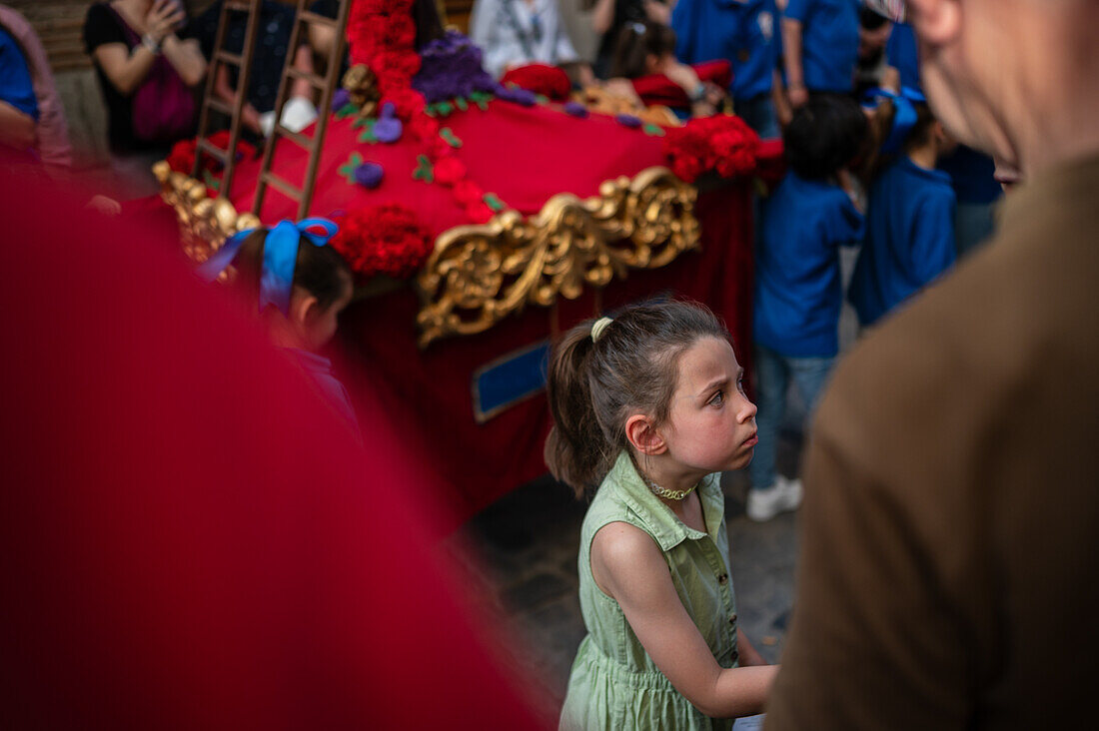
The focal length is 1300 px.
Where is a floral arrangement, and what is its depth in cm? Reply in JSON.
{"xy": [383, 241], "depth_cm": 240.7}
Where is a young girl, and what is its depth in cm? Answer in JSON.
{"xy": [655, 520], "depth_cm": 172.2}
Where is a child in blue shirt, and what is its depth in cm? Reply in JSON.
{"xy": [800, 280], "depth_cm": 296.3}
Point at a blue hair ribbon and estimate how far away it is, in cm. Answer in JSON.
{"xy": [273, 258], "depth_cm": 220.4}
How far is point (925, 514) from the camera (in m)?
1.133
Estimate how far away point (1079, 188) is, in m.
1.137
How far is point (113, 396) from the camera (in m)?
1.063
